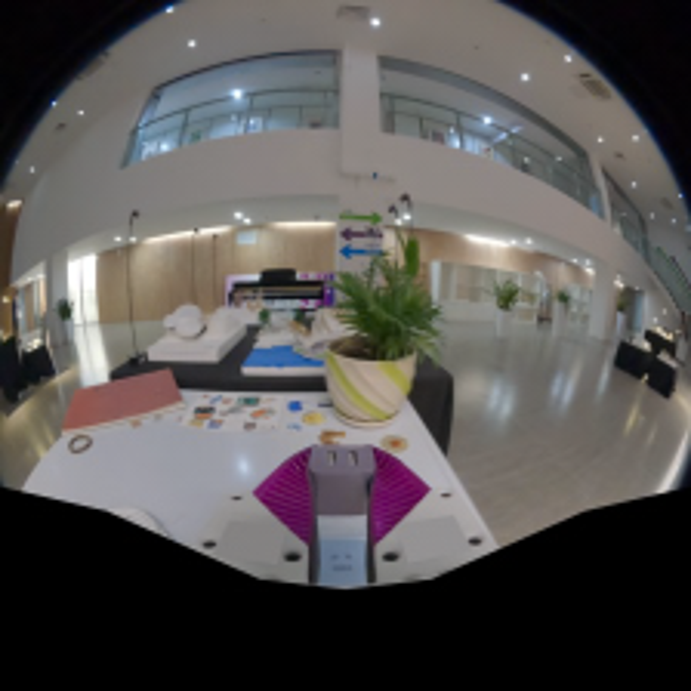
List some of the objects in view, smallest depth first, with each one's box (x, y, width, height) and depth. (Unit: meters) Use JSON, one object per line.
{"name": "potted green plant", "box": [327, 228, 114, 198], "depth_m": 0.450}
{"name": "colorful sticker sheet", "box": [182, 395, 102, 37], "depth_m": 0.538}
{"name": "colorful sticker sheet", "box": [284, 395, 49, 37], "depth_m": 0.557}
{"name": "white sculpture", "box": [148, 305, 99, 59], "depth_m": 0.958}
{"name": "potted green plant", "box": [487, 278, 34, 61], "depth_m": 4.165}
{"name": "potted green plant", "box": [552, 290, 19, 43], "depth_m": 4.553}

